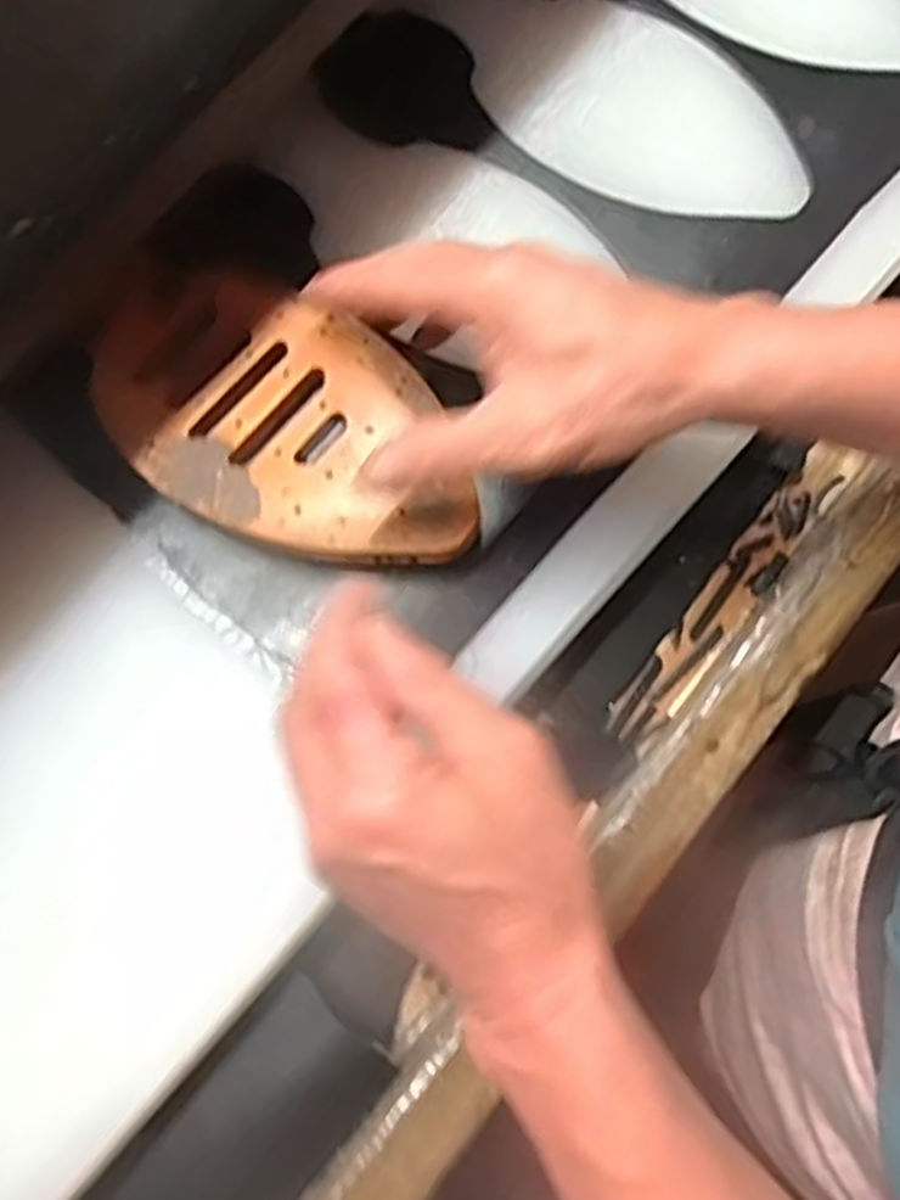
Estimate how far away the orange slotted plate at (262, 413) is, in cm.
37.5
